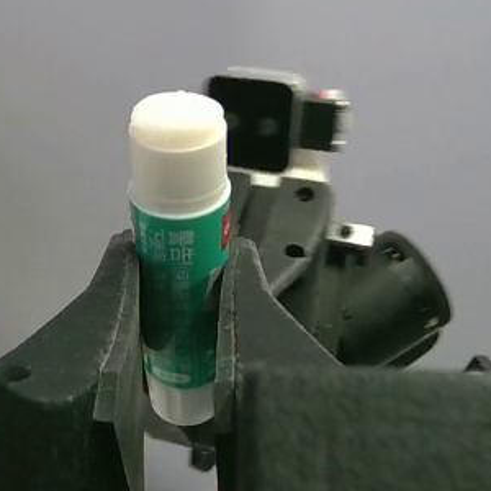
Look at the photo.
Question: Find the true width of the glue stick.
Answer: 1.7 cm

